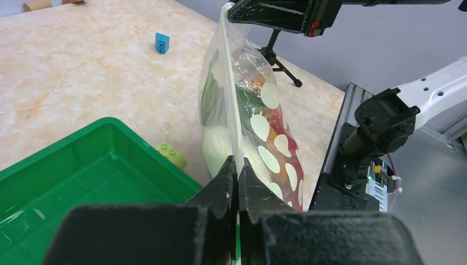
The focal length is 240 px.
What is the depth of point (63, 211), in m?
0.284
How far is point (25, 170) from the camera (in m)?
0.252
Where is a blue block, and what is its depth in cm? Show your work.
Pixel: (162, 38)
Edges: (162, 34), (162, 53)
Size in pixels = 53 − 34 = 19 px
Physical size ≈ 4.2 cm
Depth = focal length × physical size ÷ size in pixels = 240 × 4.2 ÷ 19 = 53.1 cm
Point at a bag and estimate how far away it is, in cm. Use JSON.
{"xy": [266, 148], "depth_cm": 22.8}
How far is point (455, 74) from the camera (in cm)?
36.7
